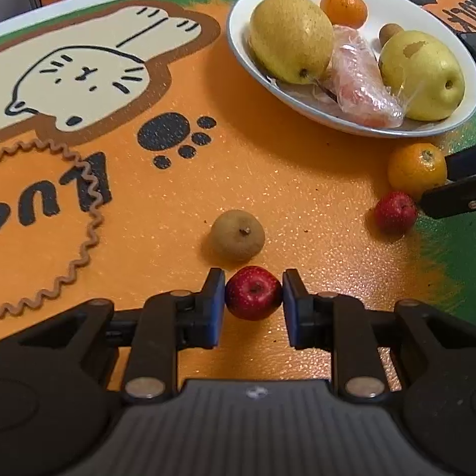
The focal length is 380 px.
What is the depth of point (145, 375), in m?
0.063
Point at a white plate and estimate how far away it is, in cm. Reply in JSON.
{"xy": [386, 8], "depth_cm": 31.8}
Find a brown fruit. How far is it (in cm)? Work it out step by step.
Pixel: (238, 235)
Edges: (218, 216), (256, 254)
Size in pixels = √((256 - 218)² + (254 - 216)²) = 54 px
Real size ≈ 2.8 cm
Depth = focal length · real size / size in pixels = 380 · 2.8 / 54 = 19.7 cm
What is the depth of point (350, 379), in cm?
6.3
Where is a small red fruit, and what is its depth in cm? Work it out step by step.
Pixel: (252, 290)
Edges: (233, 314), (272, 274)
Size in pixels = √((272 - 233)² + (314 - 274)²) = 56 px
Real size ≈ 2.4 cm
Depth = focal length · real size / size in pixels = 380 · 2.4 / 56 = 16.3 cm
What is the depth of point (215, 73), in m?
0.286
